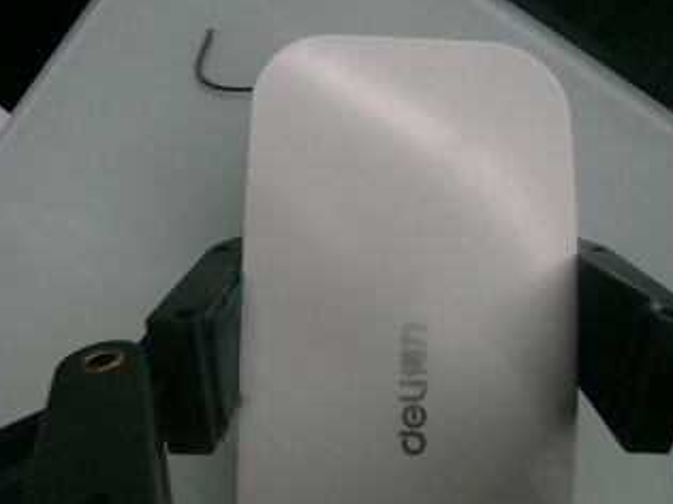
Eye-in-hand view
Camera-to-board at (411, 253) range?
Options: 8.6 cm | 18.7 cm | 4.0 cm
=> 8.6 cm
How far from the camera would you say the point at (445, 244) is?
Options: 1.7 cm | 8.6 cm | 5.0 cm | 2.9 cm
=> 8.6 cm
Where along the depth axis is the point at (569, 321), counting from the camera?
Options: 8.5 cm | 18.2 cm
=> 8.5 cm
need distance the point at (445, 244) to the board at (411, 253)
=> 0.7 cm
